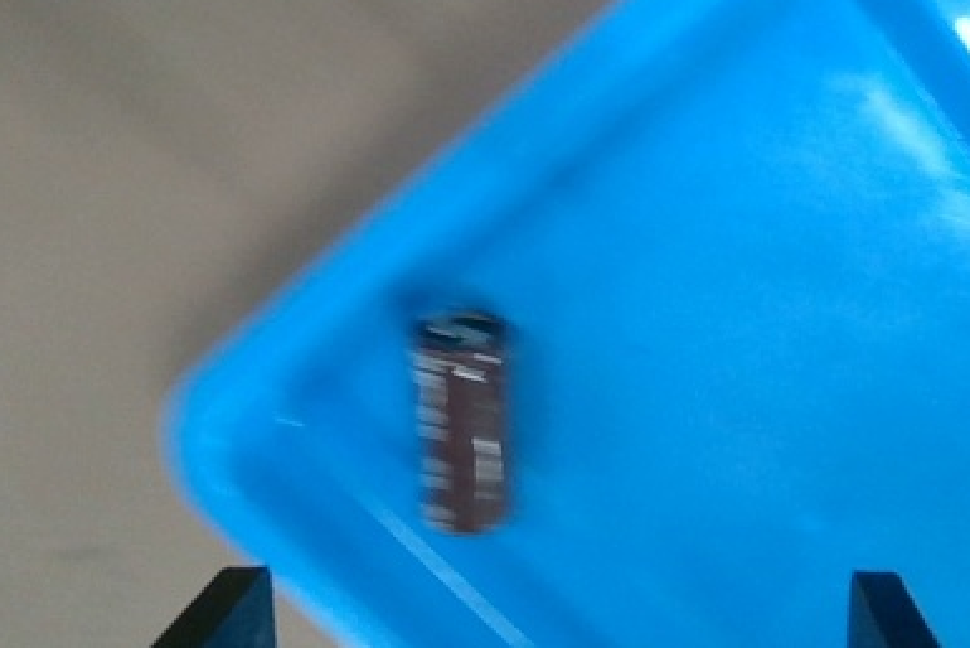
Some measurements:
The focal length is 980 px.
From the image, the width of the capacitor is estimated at 2.5 centimetres.
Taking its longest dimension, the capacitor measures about 6.6 centimetres.
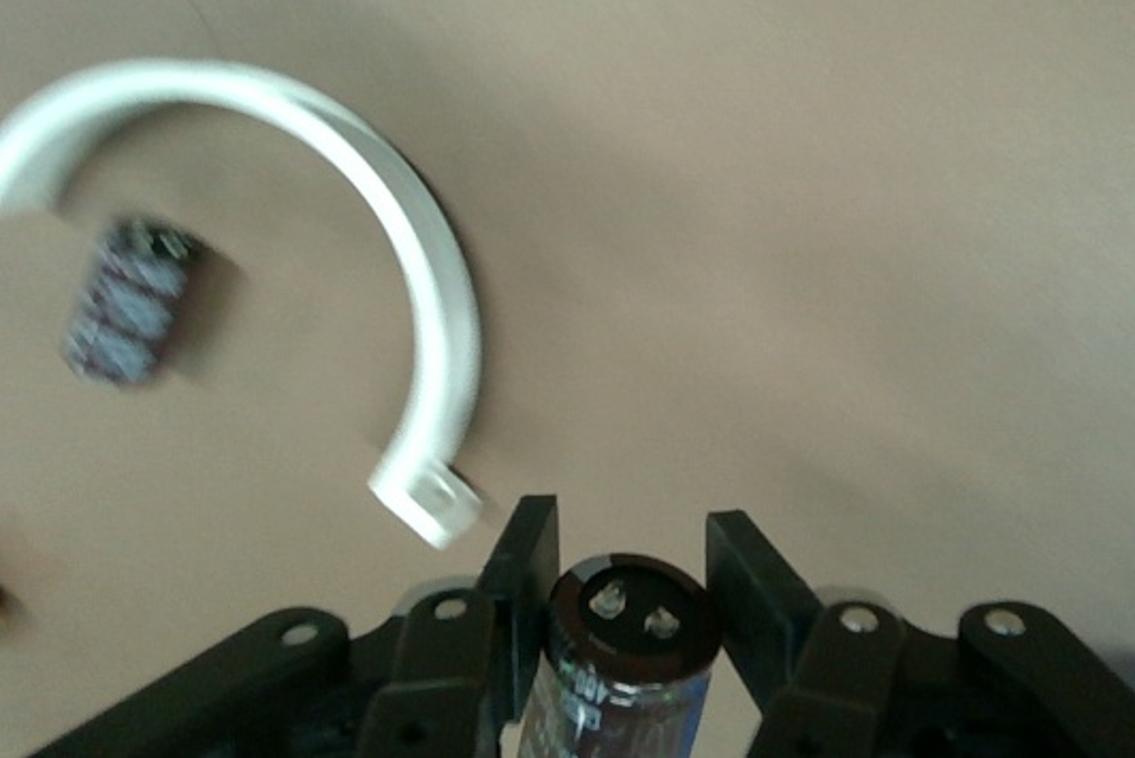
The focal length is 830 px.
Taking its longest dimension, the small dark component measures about 5.2 centimetres.
